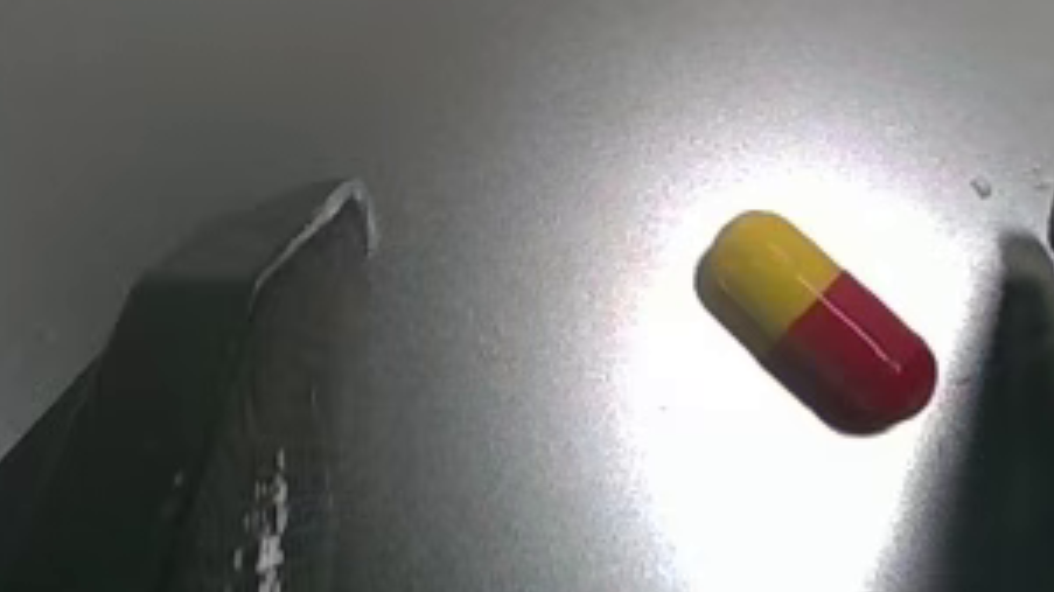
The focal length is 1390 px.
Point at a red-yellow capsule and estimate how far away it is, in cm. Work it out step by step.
Location: (828, 341)
Opposite edges: (718, 239), (913, 415)
Span in the image = sqrt((913 - 718)^2 + (415 - 239)^2) = 263 px
Real span ≈ 1.9 cm
Distance = focal length * real span / span in the image = 1390 * 1.9 / 263 = 10.0 cm
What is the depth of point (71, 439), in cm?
6.9
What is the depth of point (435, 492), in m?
0.096
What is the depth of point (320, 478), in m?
0.093
